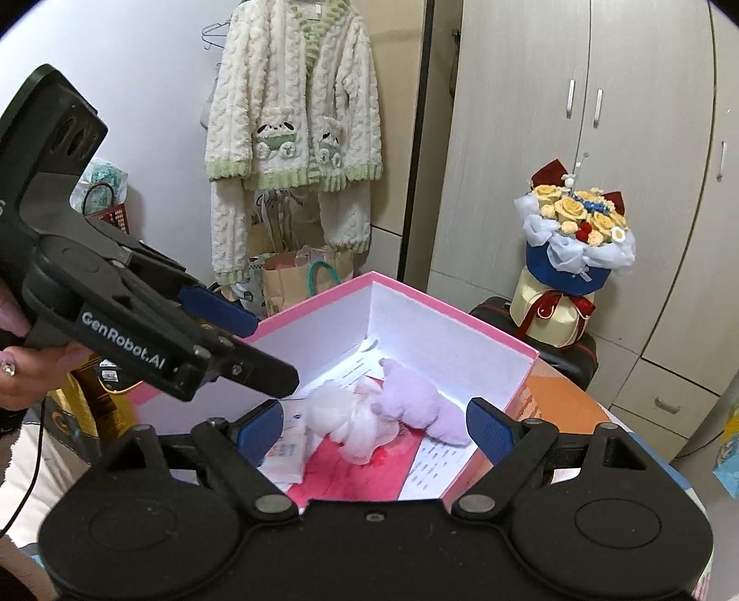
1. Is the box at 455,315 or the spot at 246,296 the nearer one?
box at 455,315
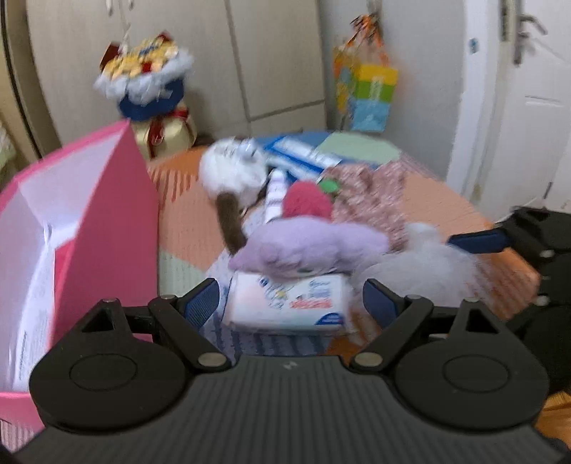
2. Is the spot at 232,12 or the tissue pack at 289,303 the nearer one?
tissue pack at 289,303
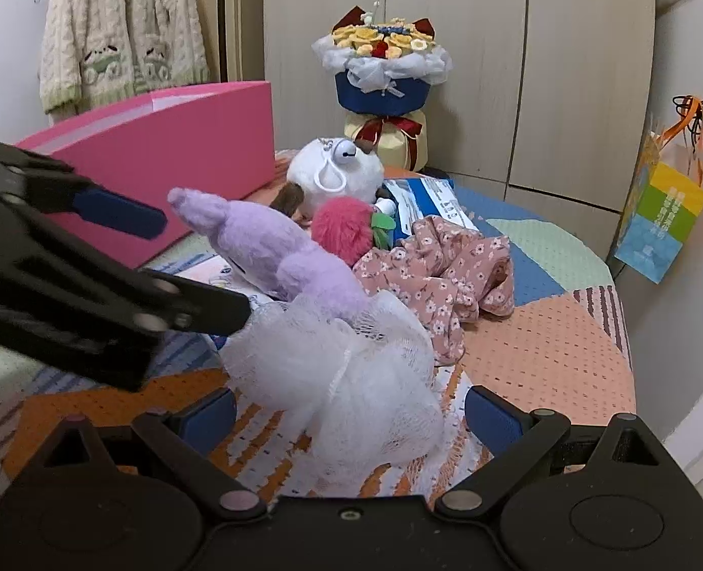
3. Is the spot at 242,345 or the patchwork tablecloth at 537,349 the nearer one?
spot at 242,345
